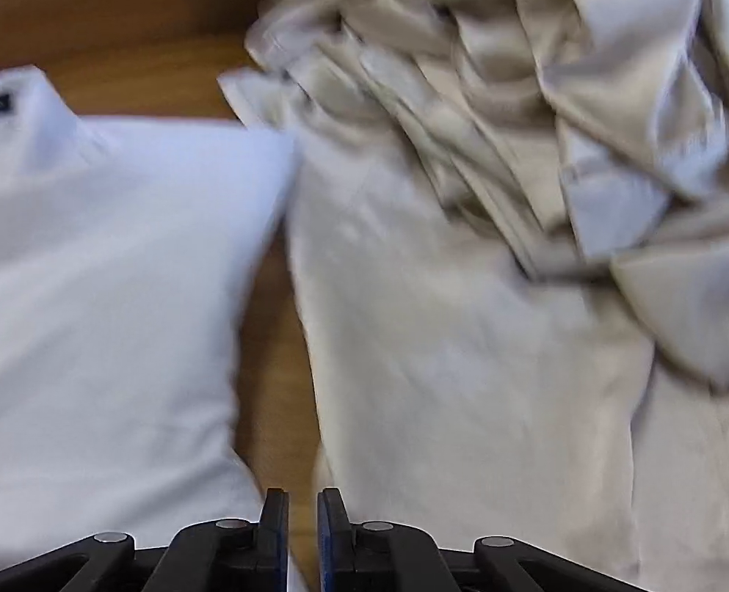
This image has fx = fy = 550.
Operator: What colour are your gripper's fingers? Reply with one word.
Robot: Black
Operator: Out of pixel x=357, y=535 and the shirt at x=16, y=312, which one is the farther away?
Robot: The shirt at x=16, y=312.
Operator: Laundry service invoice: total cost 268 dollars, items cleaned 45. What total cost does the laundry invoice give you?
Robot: The total cost is 268 dollars.
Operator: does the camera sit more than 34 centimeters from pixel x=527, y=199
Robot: No.
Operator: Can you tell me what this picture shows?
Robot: It shows a white garment on the left and a shiny beige one, bunched up at the top, on the right, both lying on a brown wooden-looking surface with my gripper at the bottom.
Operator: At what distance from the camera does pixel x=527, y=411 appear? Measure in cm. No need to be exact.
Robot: 22 centimeters.
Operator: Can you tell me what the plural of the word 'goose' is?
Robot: The plural of 'goose' is 'geese'.
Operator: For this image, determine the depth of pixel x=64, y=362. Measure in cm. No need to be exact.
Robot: 19 centimeters.
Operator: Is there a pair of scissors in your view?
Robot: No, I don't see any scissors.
